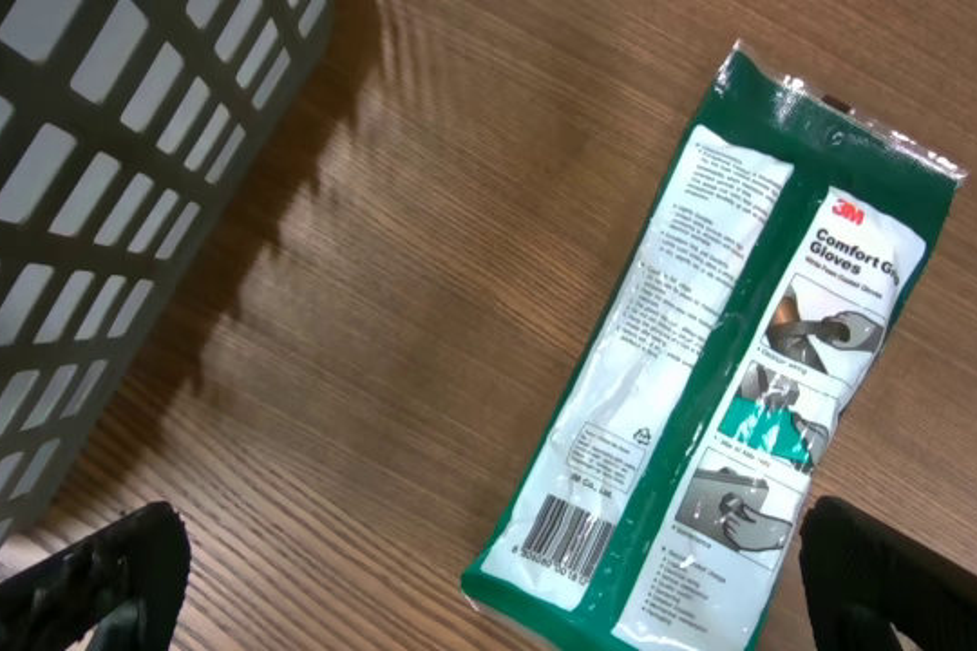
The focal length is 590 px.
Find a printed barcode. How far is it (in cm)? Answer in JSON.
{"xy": [569, 539], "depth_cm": 27.0}
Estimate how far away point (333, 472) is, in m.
0.28
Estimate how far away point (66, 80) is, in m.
0.15
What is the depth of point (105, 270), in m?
0.21
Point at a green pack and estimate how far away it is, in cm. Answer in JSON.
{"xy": [628, 561], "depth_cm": 27.1}
